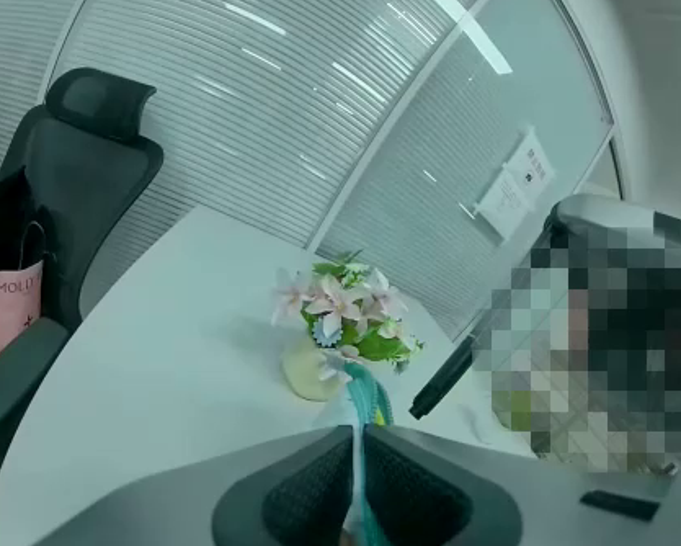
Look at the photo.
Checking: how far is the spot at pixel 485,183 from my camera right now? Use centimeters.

The spot at pixel 485,183 sits about 97.3 centimeters away.

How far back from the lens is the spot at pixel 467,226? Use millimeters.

Around 1053 millimeters.

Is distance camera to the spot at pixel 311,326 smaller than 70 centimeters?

yes

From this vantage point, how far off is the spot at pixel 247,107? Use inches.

26.1 inches from the camera.

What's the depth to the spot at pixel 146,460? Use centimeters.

The camera is 15.2 centimeters from the spot at pixel 146,460.

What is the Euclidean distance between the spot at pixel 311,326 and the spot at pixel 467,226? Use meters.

Close to 1.003 meters.

